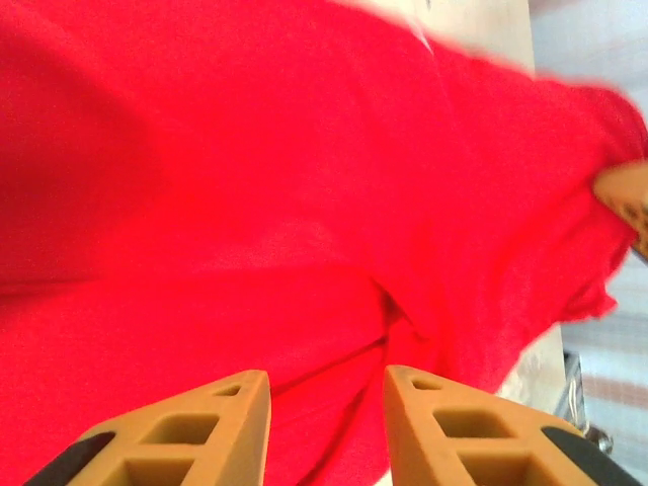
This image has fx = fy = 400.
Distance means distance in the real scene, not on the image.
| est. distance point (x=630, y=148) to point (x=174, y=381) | 31.3 cm |
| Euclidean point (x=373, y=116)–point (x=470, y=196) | 9.1 cm |
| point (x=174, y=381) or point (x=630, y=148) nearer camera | Point (x=174, y=381) |
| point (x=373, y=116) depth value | 21.2 cm |
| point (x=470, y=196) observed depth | 25.6 cm |
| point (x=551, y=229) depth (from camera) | 27.2 cm |
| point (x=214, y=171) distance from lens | 15.1 cm |
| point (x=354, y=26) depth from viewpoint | 20.0 cm |
